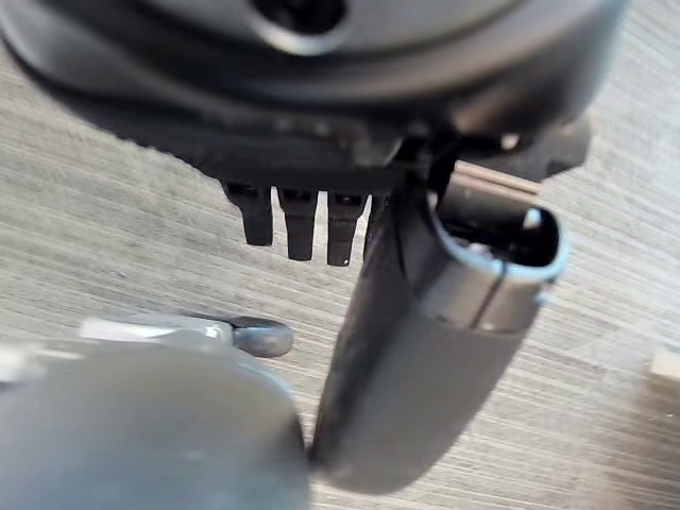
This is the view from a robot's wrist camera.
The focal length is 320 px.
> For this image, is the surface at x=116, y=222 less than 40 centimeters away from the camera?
nope
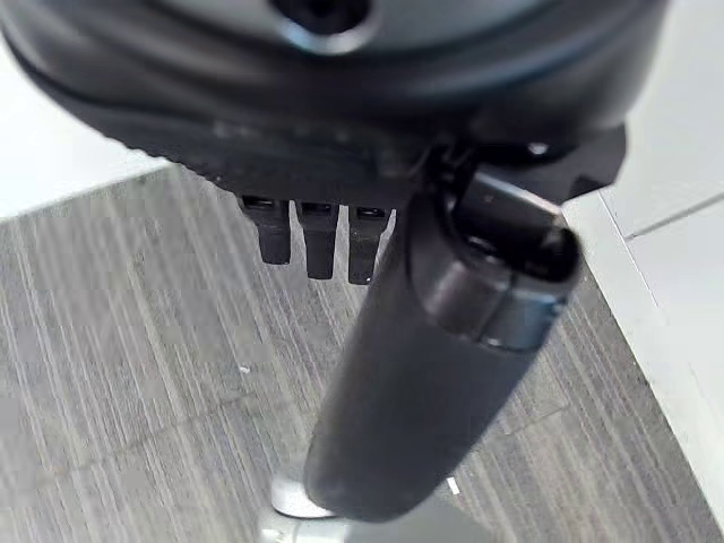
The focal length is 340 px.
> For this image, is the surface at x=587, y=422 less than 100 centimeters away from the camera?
yep
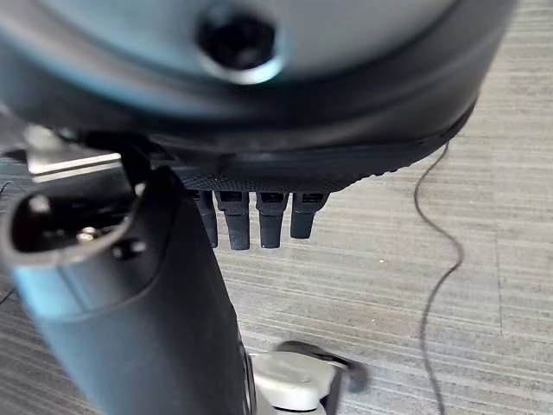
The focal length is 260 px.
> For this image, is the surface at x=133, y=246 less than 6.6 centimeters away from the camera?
yep
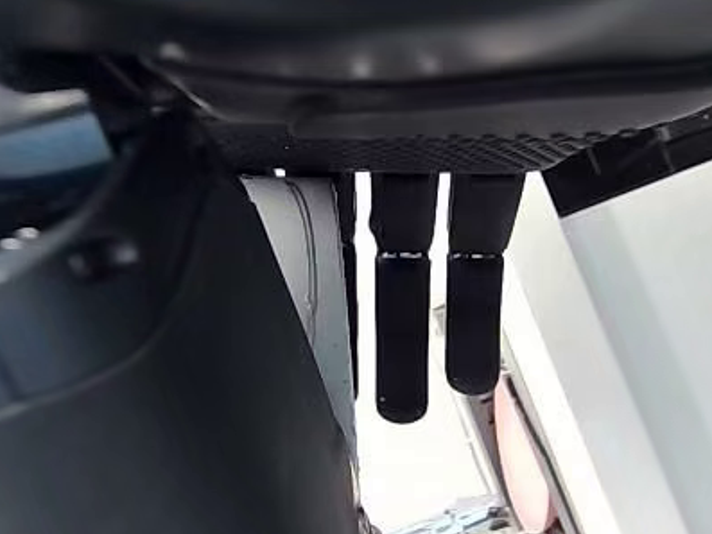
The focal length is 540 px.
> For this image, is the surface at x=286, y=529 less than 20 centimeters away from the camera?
yep
